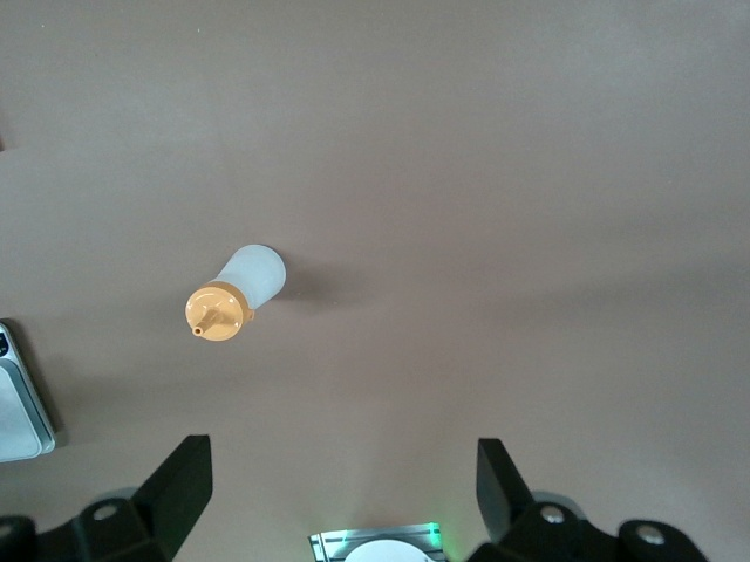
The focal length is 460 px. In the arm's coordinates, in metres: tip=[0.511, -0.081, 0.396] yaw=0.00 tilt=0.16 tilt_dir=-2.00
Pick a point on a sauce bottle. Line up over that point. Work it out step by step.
Sauce bottle: pixel (237, 293)
Where the gripper would land: (387, 246)
Error right in the image ≈ -0.133 m
Error up in the image ≈ -0.016 m
Image right, in the arm's axes = (cos(yaw), sin(yaw)) = (cos(0.00), sin(0.00)) = (1.000, 0.000)
Image up, in the arm's axes = (-sin(yaw), cos(yaw)) = (0.000, 1.000)
Move = error right * image right + error up * image up = -0.133 * (1.000, 0.000) + (-0.016) * (0.000, 1.000) = (-0.133, -0.016) m
New position = tip + move = (0.511, -0.081) + (-0.133, -0.016) = (0.378, -0.097) m
Distance to move = sqrt((-0.133)^2 + (-0.016)^2) = 0.134 m
Lined up before moving (within 0.02 m)? 0.134 >= 0.02, so no
